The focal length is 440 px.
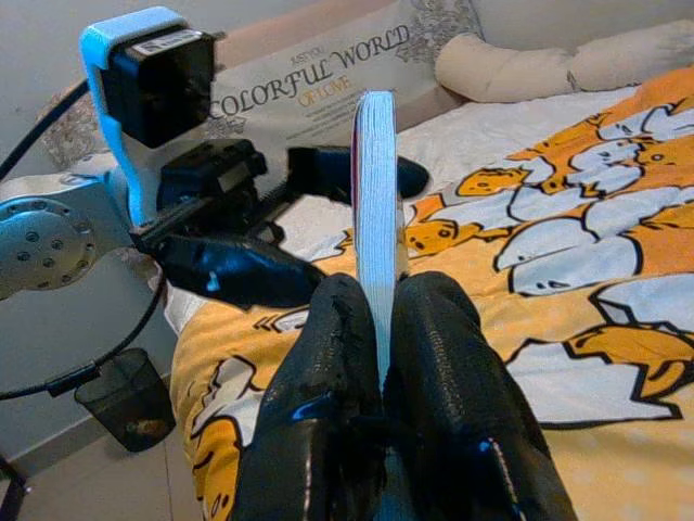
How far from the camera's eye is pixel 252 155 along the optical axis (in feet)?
0.70

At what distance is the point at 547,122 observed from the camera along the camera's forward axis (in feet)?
3.35

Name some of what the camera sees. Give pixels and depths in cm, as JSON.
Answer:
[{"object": "pale cushion", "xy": [324, 81], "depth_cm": 141.9}]

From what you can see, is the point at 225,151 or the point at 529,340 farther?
the point at 529,340

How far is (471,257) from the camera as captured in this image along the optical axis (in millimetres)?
579

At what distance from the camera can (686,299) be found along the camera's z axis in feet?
1.25

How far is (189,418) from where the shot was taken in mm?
536

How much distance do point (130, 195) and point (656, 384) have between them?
1.213 feet

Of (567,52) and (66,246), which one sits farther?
(567,52)

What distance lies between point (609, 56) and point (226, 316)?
1.10 metres

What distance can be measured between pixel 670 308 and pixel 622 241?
0.421ft

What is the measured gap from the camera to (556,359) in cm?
37.3

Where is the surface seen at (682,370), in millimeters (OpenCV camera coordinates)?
(252, 83, 323)

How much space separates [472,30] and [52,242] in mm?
1633

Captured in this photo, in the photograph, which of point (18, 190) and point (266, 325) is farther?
point (266, 325)

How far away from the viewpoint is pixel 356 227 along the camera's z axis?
10.5 cm

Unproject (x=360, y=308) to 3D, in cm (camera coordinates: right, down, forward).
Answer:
(0.3, 1.0, 8.3)

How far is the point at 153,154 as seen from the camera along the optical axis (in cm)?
19.9
